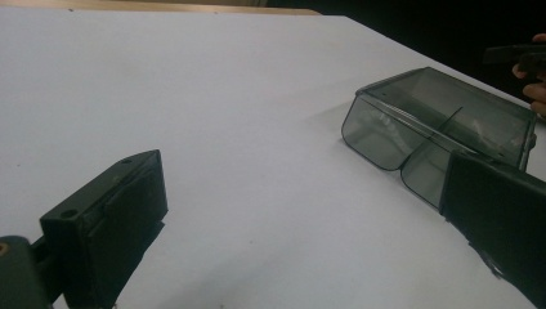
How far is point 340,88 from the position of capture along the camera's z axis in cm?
35.7

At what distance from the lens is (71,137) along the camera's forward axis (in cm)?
17.4

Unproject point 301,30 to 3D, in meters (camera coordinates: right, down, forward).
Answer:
(0.057, -0.232, 0.521)

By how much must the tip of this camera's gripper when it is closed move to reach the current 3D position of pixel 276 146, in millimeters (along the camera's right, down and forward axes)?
(-7, -13, 111)

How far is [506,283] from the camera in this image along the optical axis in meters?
0.17

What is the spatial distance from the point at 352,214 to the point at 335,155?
0.205 feet

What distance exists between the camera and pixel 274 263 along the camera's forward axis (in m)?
0.14

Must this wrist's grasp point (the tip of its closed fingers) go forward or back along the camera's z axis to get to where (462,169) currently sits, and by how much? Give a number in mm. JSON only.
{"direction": "back", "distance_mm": 31}

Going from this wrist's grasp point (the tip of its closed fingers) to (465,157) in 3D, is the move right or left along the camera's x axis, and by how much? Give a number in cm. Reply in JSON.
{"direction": "right", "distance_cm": 4.6}

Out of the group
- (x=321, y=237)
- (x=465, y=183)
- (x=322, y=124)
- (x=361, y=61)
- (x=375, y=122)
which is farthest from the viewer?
(x=361, y=61)

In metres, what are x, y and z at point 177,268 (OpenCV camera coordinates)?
(-0.043, 0.053, 0.127)

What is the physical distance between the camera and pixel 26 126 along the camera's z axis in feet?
0.56

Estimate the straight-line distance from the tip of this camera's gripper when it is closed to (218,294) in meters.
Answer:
0.07

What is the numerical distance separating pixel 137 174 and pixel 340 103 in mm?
279

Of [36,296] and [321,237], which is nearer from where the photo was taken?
[36,296]

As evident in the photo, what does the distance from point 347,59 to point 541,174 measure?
0.958 ft

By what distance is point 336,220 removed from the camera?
17.8cm

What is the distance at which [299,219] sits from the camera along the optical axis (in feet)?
0.56

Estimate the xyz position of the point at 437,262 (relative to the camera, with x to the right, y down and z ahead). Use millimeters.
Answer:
(104, 68, 173)

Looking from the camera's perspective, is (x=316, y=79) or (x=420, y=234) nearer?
(x=420, y=234)

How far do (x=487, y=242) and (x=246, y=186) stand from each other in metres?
0.13

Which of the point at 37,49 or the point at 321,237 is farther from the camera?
the point at 37,49

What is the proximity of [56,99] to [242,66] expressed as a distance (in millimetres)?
191

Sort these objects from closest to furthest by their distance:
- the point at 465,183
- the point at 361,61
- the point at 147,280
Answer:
the point at 465,183, the point at 147,280, the point at 361,61

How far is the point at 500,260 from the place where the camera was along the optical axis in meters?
0.07

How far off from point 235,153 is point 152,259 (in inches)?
3.70

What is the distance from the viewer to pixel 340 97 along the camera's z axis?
33.4 centimetres
